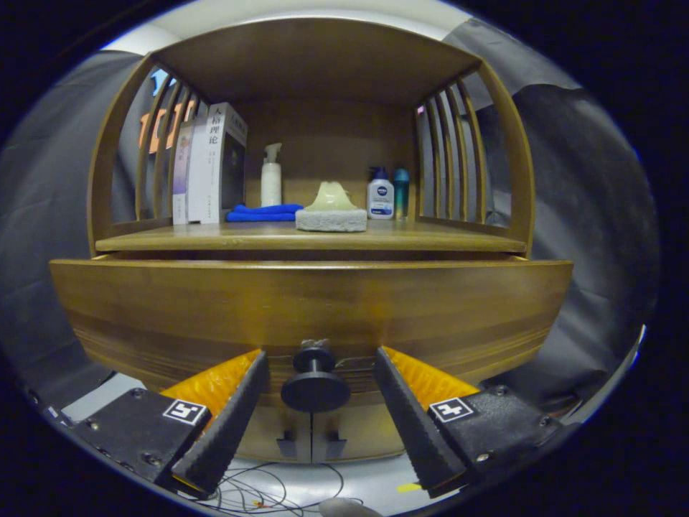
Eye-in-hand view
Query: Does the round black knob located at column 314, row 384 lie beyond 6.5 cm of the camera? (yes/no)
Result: yes
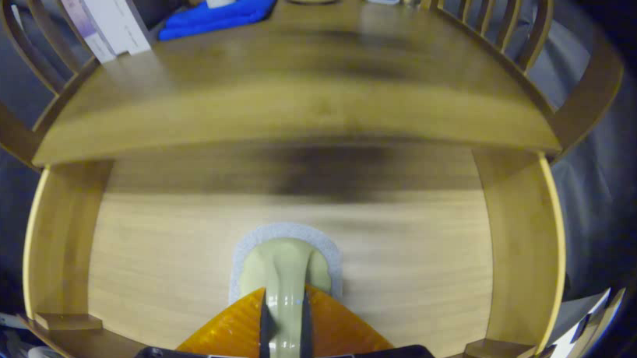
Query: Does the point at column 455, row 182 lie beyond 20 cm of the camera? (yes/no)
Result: yes
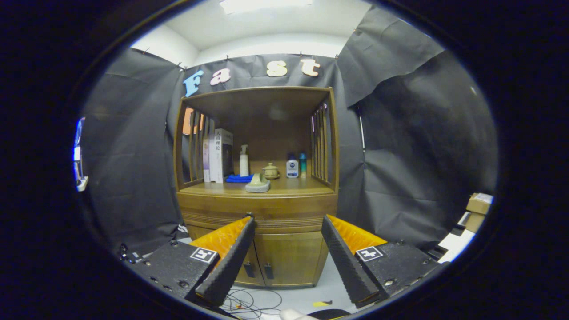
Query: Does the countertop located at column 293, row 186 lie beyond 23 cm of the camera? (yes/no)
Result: yes
